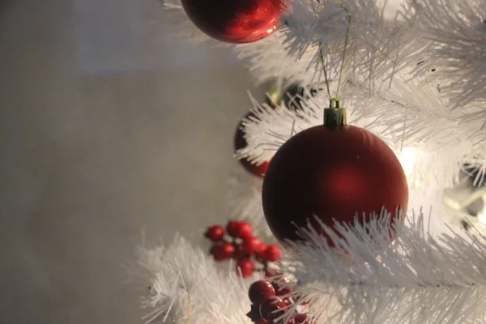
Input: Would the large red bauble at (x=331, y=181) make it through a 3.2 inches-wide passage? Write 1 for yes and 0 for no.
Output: 1
